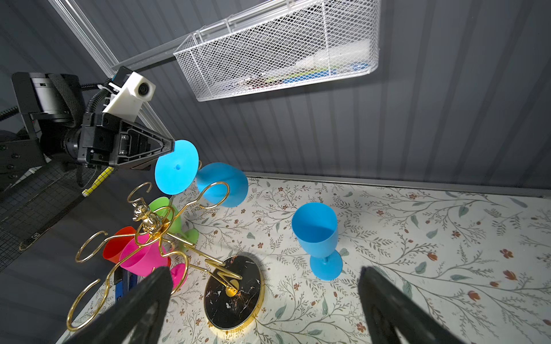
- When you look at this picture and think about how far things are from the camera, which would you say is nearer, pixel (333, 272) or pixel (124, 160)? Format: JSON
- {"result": "pixel (124, 160)"}
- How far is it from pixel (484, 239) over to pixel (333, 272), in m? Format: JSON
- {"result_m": 0.305}
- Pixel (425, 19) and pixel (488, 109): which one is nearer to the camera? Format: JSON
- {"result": "pixel (425, 19)"}
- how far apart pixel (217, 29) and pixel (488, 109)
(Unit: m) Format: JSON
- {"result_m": 0.586}
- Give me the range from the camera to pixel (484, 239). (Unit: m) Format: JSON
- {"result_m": 0.390}
